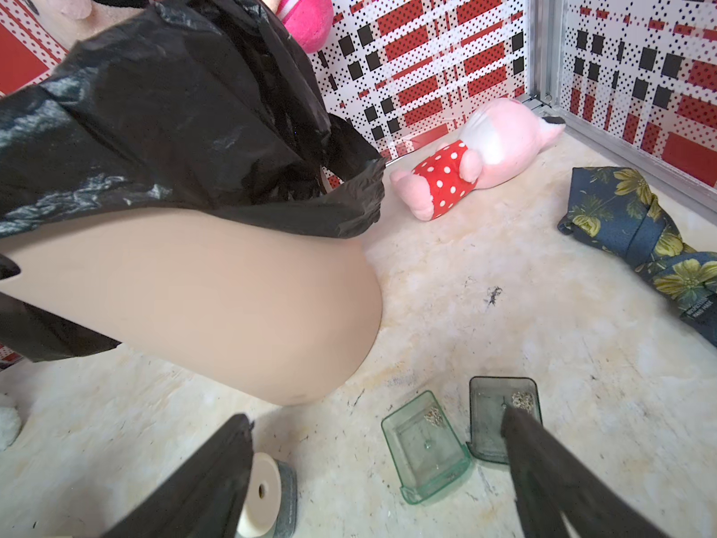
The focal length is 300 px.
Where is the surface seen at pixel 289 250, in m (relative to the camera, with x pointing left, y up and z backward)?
(0.047, 0.012, -0.209)

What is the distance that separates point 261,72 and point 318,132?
42 millimetres

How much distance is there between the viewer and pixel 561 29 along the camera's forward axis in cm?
43.9

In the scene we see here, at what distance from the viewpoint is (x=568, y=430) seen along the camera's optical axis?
22.4cm

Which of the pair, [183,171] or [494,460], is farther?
[494,460]

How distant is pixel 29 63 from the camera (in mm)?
392

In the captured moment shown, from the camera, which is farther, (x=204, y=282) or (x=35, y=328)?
(x=35, y=328)

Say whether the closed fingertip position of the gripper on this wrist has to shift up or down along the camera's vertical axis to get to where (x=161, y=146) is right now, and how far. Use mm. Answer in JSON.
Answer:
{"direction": "up", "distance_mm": 97}

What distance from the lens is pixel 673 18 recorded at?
0.295m

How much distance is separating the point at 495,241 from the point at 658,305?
0.152 meters

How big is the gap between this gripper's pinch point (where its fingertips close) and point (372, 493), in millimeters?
204

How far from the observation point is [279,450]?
1.019 ft

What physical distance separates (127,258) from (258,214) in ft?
0.211

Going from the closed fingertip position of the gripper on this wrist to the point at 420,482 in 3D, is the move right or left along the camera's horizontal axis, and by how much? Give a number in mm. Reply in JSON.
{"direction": "right", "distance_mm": 45}

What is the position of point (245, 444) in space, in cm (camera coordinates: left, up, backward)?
(3.6, -5.3, -10.0)

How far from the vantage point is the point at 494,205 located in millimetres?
378

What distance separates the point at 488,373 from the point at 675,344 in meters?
0.143

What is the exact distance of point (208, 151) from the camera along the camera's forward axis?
0.142 meters

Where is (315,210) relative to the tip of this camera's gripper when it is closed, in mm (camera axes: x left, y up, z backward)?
(31, 82, -88)

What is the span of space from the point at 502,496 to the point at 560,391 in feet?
0.292

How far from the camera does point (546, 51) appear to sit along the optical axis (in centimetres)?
46.4

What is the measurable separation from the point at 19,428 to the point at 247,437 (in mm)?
657

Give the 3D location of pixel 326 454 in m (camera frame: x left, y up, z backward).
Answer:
(0.030, -0.163, -0.289)

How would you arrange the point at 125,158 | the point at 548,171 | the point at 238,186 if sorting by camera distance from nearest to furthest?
the point at 125,158 < the point at 238,186 < the point at 548,171

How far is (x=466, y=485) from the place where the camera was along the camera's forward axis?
9.14 inches

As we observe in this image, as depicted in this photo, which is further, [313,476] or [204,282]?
[313,476]

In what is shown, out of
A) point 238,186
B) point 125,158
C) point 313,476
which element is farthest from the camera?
point 313,476
